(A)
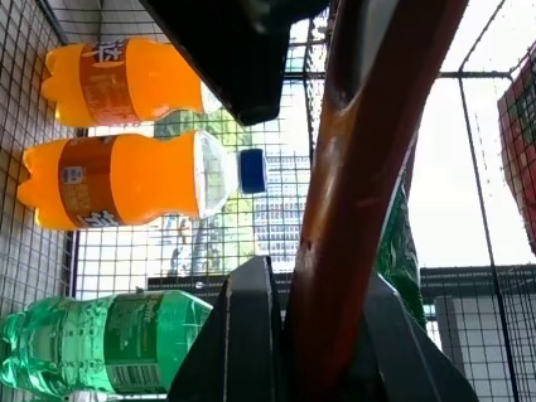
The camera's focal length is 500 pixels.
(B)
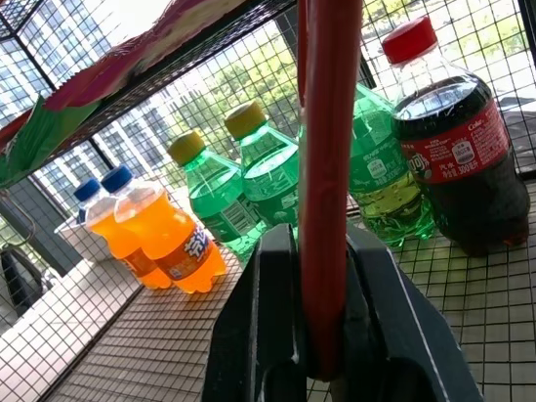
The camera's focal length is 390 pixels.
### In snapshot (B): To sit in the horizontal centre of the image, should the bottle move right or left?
left

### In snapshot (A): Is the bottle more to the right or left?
left

